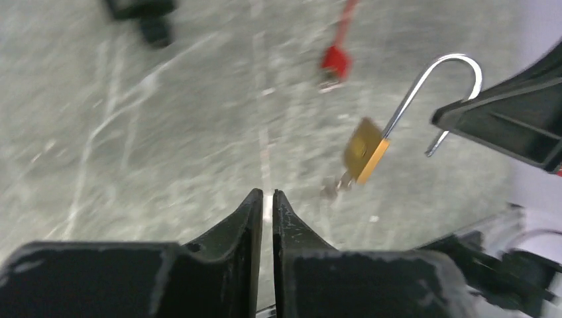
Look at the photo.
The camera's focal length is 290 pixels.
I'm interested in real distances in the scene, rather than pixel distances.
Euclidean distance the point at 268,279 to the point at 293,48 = 0.275 m.
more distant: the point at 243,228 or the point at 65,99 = The point at 65,99.
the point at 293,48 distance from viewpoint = 0.333 m.
